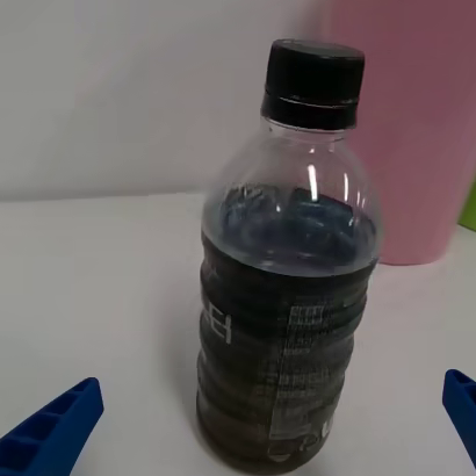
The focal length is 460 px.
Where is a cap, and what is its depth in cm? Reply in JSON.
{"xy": [308, 85], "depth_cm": 13.5}
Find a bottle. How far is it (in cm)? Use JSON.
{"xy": [290, 245], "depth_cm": 14.8}
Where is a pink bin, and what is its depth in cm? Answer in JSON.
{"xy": [441, 56], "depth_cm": 29.2}
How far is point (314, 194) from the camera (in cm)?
15.0
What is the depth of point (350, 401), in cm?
25.5
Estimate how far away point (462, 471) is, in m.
0.223
